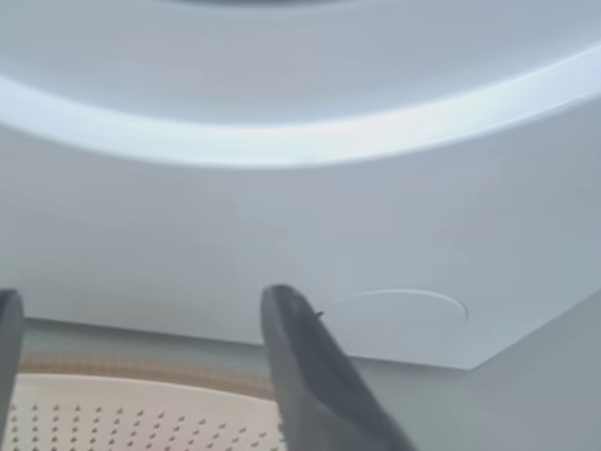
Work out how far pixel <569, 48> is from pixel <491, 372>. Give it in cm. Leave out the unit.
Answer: 36.3
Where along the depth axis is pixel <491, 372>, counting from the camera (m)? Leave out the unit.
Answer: 0.589
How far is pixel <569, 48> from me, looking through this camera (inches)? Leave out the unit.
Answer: 11.7
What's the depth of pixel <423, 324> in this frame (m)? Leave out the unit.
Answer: 0.463
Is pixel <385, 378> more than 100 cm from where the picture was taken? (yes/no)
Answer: no
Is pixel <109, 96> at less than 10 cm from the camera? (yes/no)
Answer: no
